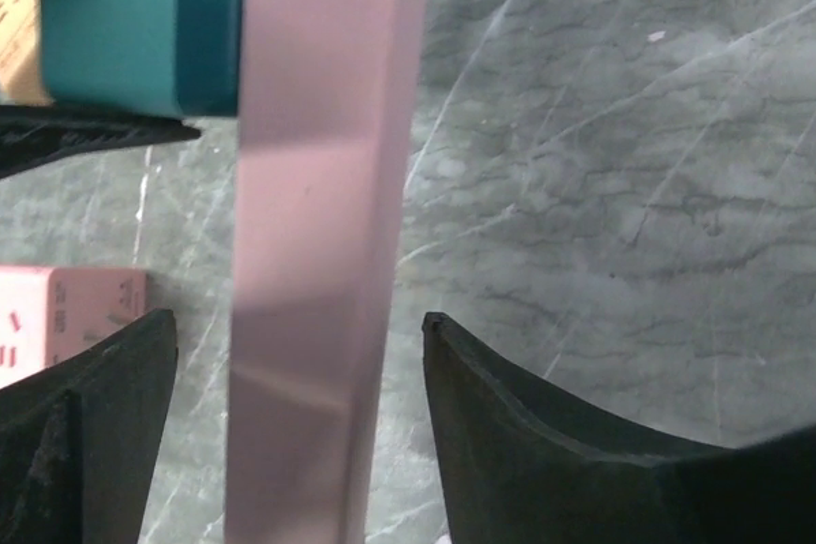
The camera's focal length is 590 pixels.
Sorting the image centre and the pink power strip by x descending, which comes first, the object or the centre?
Answer:
The centre
Subtracting the camera distance of the teal plug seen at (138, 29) from that of the pink power strip, is the result negative or positive?
Answer:
Positive
A rangefinder aimed at the pink power strip accidentally measured the teal plug instead. Is the resulting reading for the pink power strip too high or too low?
Answer:
Too low
Should a stitched panorama frame go on the right or left edge to reveal more space on the pink power strip's side of the gripper?
Answer:
Left
